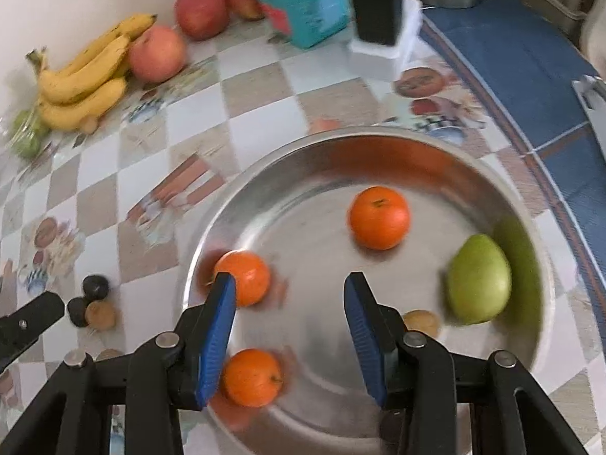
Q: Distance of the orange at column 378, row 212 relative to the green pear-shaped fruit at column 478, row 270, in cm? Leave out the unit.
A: 7.0
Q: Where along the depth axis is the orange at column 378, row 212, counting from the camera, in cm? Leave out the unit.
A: 18.0
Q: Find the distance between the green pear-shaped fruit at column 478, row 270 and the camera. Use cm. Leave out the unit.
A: 15.2
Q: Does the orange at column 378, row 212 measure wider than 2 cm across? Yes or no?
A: Yes
